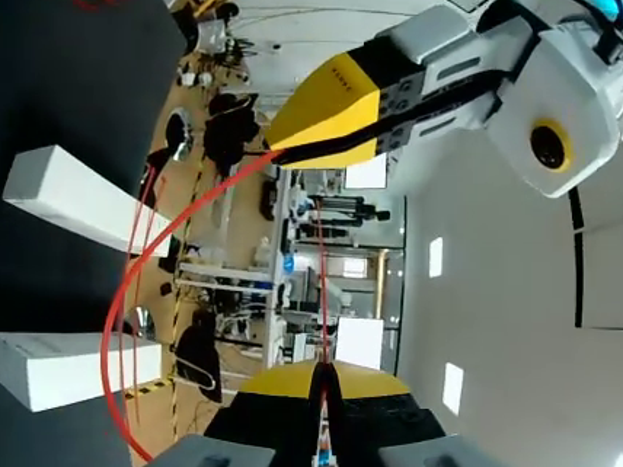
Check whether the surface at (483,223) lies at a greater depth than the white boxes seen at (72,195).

Yes.

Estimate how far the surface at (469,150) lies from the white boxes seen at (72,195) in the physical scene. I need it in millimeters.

About 3936 mm.

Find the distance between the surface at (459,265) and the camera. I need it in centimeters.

About 355 cm.

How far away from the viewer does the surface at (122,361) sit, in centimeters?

About 35 cm.

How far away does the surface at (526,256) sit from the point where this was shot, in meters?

About 2.02 m.

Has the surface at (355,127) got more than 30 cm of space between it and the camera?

No.

